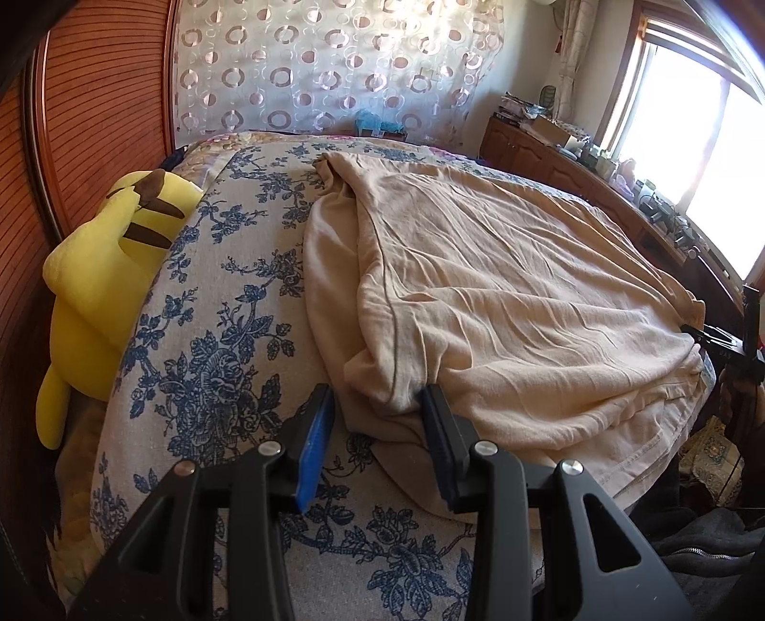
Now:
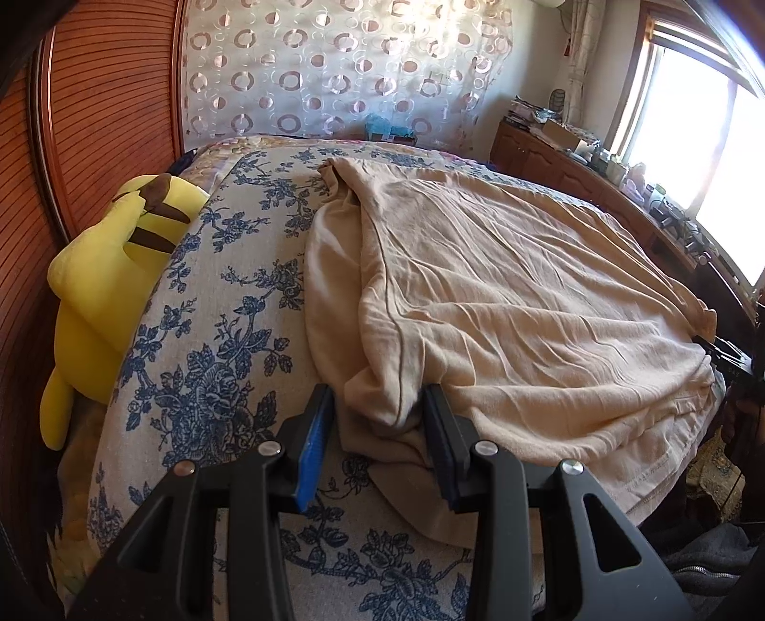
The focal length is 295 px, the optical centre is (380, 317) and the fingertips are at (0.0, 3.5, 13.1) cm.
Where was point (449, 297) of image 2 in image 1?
[443, 283]
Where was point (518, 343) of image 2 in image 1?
[510, 326]
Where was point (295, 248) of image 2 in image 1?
[293, 238]
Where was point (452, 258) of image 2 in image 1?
[446, 247]
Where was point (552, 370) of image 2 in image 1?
[544, 352]
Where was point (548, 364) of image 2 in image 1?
[539, 347]
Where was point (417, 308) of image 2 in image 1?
[414, 292]
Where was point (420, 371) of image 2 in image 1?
[417, 350]
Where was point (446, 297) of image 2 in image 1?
[440, 283]
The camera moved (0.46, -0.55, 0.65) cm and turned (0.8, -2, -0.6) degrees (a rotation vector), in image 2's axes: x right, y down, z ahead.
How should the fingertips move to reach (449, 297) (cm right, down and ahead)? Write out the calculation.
Match in image 1: (443, 283)
Lens distortion: small
Corrected for the turn = (443, 283) rotated by (-0.8, 2, 0.6) degrees = (454, 288)
Parallax in y = 288 - 297 = -9 px, too small to triangulate
Estimated depth ≈ 15.7 cm
Right of the camera = (x - centre x) * depth / focal length = (449 - 380) * 15.7 / 295 = 3.7 cm
Down from the camera = (y - centre y) * depth / focal length = (297 - 317) * 15.7 / 295 = -1.1 cm
From the fingertips = (right, down, depth) - fingertips = (3.7, -1.1, 15.7) - (0.0, 3.5, 13.1) = (3.7, -4.6, 2.6) cm
Between the fingers? no
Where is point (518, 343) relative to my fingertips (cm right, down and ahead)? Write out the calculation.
Match in image 1: (510, 326)
Lens distortion: too large to triangulate
Estimated depth ≈ 14.9 cm
Right of the camera ≈ 7.6 cm
Down from the camera ≈ 1.4 cm
From the fingertips = (right, down, depth) - fingertips = (7.6, 1.4, 14.9) - (0.0, 3.5, 13.1) = (7.6, -2.1, 1.8) cm
Between the fingers? no
